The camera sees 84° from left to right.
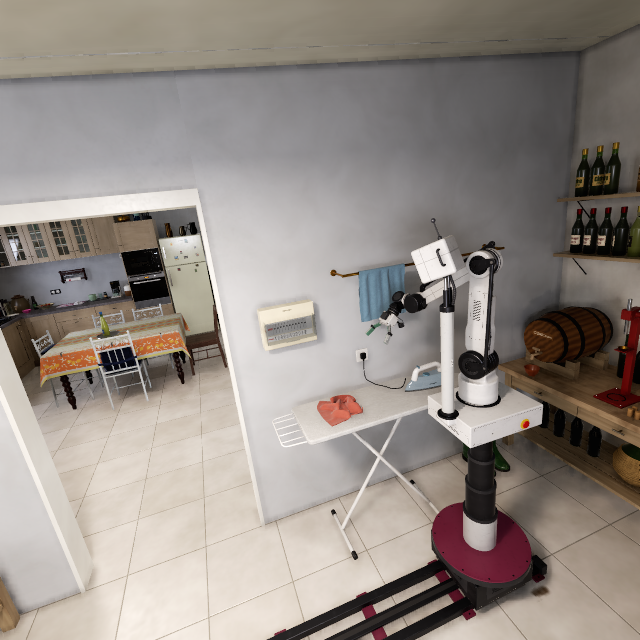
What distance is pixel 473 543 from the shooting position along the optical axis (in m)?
1.790

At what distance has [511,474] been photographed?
257.6cm

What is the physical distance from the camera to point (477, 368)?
1.523 meters

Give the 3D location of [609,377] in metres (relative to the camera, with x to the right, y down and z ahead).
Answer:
(1.949, 0.387, 2.377)

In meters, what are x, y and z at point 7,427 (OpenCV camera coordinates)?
(-1.556, 0.535, 1.758)

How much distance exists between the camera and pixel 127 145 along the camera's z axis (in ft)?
5.393

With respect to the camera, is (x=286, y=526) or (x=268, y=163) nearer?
(x=268, y=163)

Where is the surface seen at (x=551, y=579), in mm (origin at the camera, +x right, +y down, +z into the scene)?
(1218, 1365, 1858)

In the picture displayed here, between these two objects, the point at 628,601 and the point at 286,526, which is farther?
the point at 286,526

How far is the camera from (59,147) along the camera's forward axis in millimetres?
1564

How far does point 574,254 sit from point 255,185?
2.202 metres

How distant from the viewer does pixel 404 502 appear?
2444 millimetres

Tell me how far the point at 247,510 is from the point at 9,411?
1.578m

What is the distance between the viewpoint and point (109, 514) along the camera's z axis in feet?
8.682

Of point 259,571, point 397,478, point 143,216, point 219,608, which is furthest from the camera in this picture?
point 143,216

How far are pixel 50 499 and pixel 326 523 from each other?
1613 mm

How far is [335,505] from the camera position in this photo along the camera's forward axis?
248.7 centimetres

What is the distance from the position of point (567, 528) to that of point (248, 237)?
8.338 feet

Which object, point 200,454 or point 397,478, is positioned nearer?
point 397,478

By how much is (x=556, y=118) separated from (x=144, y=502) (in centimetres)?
406.9

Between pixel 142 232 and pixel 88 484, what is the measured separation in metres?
4.409

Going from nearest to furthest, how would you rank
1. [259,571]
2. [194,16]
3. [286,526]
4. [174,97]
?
[194,16] → [174,97] → [259,571] → [286,526]

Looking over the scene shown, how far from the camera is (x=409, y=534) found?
2.204 metres
